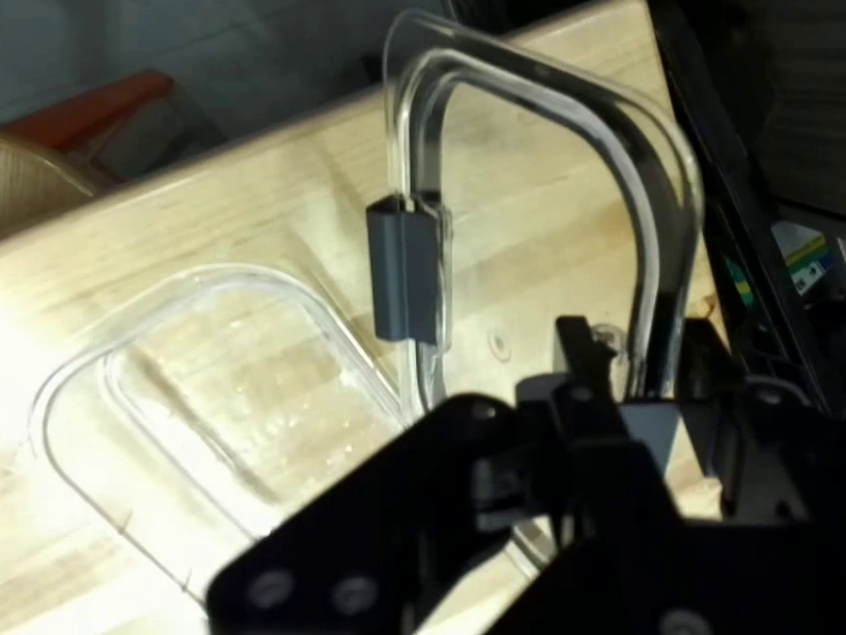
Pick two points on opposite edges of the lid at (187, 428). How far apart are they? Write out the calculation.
Actual size ≈ 15.3 cm
Endpoints: (93, 508), (331, 308)
Apparent size = sqrt((331 - 93)^2 + (508 - 308)^2) = 311 px
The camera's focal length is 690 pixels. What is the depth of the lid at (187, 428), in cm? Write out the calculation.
Depth = focal length * actual size / apparent size = 690 * 15.3 / 311 = 33.9 cm
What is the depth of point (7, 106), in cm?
107.4
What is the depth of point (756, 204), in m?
0.63
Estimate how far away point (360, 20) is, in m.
1.16
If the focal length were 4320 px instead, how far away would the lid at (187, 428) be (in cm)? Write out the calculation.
Depth = focal length * actual size / apparent size = 4320 * 15.3 / 311 = 212.5 cm
